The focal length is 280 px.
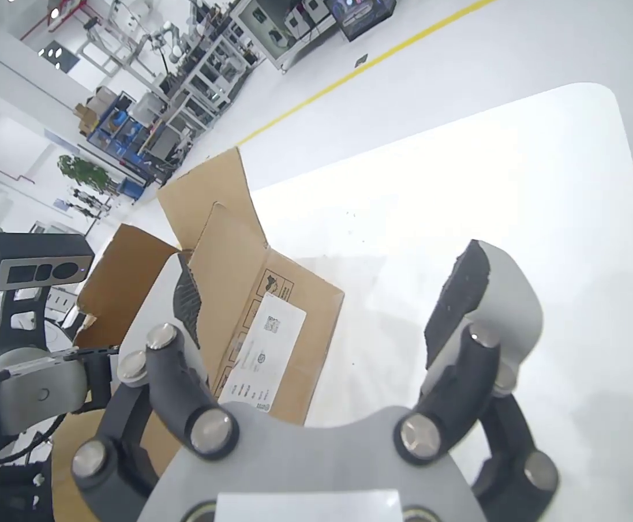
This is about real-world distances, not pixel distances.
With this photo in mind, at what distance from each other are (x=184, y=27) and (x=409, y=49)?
197.65 inches

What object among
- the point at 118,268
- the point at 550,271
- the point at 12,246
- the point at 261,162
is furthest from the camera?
the point at 261,162

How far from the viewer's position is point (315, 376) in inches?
14.71

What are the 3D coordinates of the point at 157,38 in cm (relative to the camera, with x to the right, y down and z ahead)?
(-261.3, -361.2, 414.6)

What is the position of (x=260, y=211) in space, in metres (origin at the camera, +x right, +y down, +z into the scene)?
(-0.160, -0.131, 0.754)

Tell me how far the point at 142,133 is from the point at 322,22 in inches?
156.18

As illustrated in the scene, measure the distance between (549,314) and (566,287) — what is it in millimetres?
31

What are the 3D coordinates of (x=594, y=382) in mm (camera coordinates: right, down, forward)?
(228, 101, 210)

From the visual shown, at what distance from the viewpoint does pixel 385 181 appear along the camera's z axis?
476mm

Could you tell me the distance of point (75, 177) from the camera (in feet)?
16.867

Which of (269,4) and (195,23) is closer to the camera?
(269,4)

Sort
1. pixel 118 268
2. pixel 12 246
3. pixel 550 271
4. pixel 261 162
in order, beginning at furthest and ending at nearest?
pixel 261 162 → pixel 118 268 → pixel 550 271 → pixel 12 246

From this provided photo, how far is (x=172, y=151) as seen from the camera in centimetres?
507.5

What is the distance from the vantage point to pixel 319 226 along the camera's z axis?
0.548 metres

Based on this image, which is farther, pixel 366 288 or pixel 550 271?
pixel 366 288

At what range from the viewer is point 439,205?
0.382m

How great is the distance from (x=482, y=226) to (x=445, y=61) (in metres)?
1.622

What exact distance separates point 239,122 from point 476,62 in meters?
3.091

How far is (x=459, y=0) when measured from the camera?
5.162ft

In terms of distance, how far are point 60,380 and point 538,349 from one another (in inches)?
15.60

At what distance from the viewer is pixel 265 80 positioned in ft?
12.139

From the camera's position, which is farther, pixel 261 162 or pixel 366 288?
pixel 261 162

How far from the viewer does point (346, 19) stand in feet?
7.229
